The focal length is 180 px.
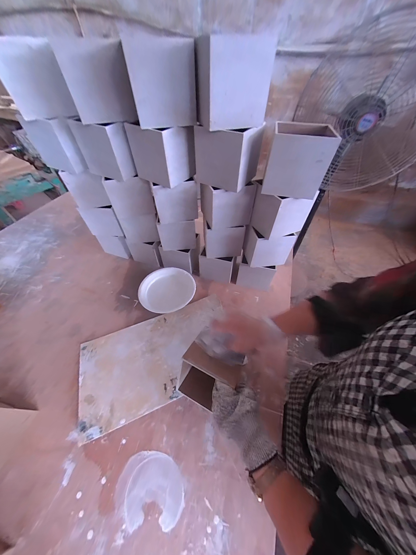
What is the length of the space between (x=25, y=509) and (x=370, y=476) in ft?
1.829

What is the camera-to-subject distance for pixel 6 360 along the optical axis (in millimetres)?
488

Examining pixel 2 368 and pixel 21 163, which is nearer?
pixel 2 368

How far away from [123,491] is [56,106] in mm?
798

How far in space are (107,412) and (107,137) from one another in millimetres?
598

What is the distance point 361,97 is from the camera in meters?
0.692

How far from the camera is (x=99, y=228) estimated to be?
0.638 m

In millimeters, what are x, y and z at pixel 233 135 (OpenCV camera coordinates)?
(48, -264, 343)

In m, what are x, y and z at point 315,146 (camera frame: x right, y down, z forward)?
(0.193, -0.234, 0.329)

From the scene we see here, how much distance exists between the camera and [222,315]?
1.865ft

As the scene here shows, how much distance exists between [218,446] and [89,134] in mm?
727

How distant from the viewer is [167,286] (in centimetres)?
59.1

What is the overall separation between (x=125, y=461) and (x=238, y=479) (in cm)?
22.5

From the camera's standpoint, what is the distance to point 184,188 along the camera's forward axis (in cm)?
46.9

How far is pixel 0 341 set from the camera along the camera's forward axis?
519mm

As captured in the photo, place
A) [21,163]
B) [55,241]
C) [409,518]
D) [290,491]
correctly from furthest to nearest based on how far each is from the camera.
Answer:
[21,163]
[55,241]
[290,491]
[409,518]

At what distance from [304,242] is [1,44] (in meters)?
1.933

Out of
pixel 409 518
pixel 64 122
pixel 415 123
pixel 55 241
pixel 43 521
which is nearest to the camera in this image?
pixel 409 518

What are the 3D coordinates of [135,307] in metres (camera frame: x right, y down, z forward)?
(-0.237, 0.097, 0.599)

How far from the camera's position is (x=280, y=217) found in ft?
1.413

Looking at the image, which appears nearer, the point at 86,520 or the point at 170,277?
the point at 86,520

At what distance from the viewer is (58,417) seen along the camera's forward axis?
16.29 inches

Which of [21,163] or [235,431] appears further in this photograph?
[21,163]
